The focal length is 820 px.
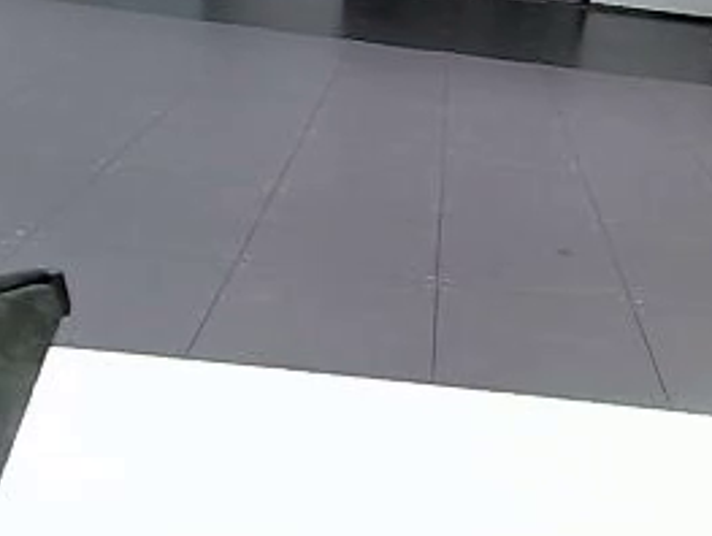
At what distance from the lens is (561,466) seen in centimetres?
36.7

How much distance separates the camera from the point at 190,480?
0.353 m

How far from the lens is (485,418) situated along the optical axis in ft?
1.290

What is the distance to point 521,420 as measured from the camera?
39.2 centimetres

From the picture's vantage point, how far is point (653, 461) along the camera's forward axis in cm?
37.0

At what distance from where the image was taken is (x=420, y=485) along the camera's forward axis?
0.355m

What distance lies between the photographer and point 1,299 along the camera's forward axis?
0.092 meters
